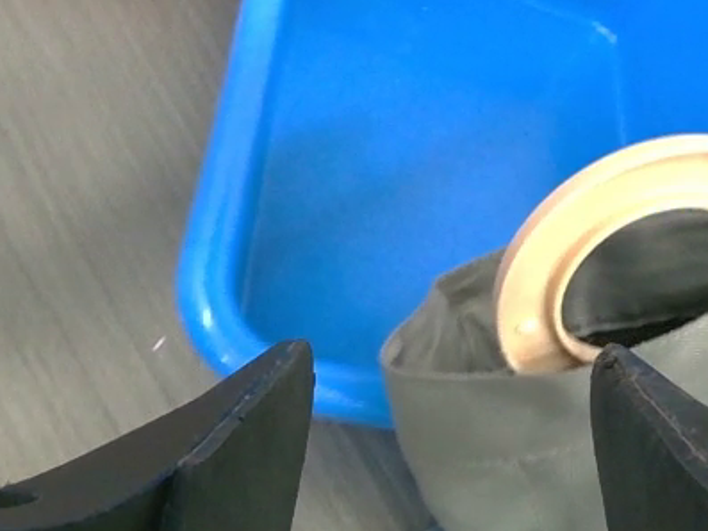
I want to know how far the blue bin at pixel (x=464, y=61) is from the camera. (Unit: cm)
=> roughly 50.0 cm
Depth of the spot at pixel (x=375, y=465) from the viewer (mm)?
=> roughly 381 mm
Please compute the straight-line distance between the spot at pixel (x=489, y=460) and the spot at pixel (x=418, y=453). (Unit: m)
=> roughly 0.023 m
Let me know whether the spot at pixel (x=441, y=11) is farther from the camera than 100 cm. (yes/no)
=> no
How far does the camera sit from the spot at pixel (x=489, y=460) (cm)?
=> roughly 23.2 cm
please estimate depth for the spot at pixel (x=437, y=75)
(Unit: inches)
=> roughly 19.2 in
